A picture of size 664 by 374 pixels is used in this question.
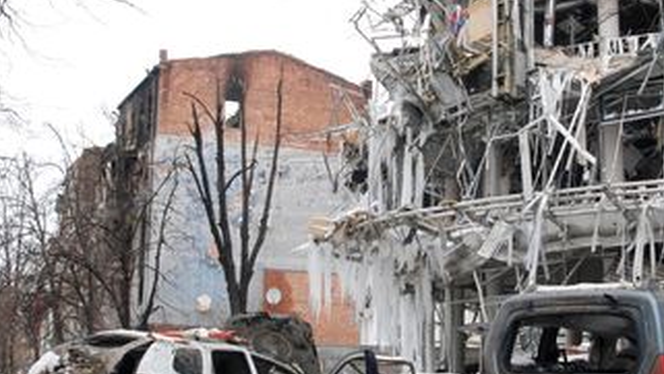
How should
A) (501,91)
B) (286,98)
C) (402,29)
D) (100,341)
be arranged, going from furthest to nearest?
1. (286,98)
2. (402,29)
3. (501,91)
4. (100,341)

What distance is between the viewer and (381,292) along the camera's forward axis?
31561mm

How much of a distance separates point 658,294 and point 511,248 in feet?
63.1

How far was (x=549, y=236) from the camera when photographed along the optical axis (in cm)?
2712

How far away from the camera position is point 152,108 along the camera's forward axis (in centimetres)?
5433

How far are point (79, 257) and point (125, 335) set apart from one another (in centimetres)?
2539

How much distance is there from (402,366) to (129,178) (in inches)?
1054

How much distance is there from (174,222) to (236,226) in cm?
326

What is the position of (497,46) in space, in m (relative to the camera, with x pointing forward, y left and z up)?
(28.99, -4.37, 3.70)

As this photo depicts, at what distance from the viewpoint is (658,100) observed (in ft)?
93.3

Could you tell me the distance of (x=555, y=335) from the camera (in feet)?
28.2

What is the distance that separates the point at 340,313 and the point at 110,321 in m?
11.0

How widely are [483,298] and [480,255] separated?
1.40 meters

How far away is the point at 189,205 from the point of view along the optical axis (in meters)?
54.1

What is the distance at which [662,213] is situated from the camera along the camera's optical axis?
25.6 meters

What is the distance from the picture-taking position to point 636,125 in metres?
29.5

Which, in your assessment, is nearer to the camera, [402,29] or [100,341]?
[100,341]

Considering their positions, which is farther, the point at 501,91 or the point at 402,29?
the point at 402,29

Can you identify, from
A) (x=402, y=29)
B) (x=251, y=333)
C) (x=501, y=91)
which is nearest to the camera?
(x=251, y=333)

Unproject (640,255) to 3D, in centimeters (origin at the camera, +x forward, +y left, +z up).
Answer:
(2469, -703, -155)

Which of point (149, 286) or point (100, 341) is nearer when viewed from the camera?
point (100, 341)

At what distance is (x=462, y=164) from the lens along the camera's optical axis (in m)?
32.7

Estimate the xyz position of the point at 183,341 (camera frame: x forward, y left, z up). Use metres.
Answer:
(12.40, 1.67, -1.75)
